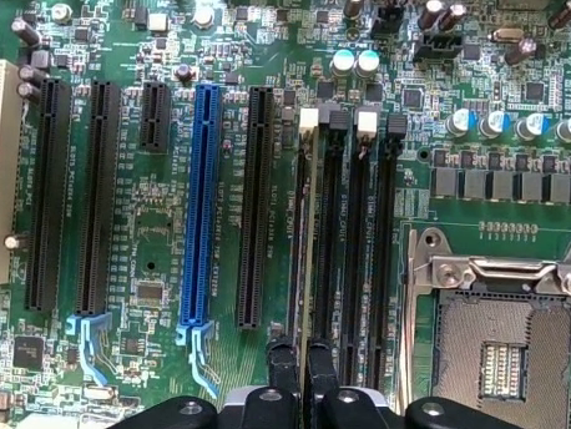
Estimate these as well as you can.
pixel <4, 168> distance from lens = 18.0 cm
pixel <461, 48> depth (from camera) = 18.2 cm
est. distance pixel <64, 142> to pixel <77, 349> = 8.1 cm
